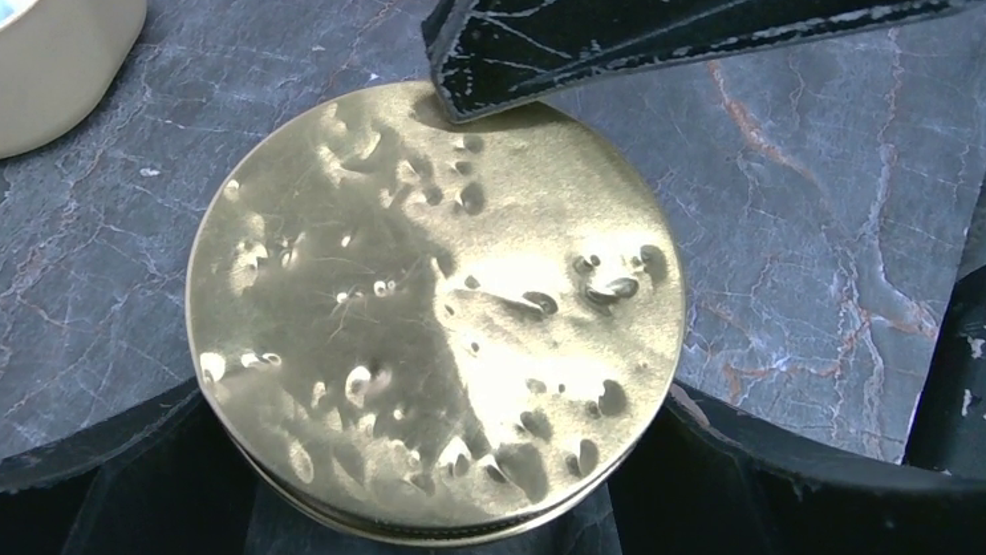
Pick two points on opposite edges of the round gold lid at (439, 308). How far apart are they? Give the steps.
True size: about 7.8 cm
Opposite edges: (186, 308), (684, 308)
Size in the image = 684 - 186 = 498 px
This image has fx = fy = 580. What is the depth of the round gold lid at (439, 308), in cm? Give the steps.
Distance from the camera = focal length * true size / size in the image = 580 * 7.8 / 498 = 9.1 cm
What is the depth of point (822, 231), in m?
0.181
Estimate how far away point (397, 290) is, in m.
0.090
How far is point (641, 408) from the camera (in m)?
0.083
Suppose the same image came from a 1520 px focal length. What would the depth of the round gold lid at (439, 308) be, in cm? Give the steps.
Distance from the camera = focal length * true size / size in the image = 1520 * 7.8 / 498 = 23.8 cm
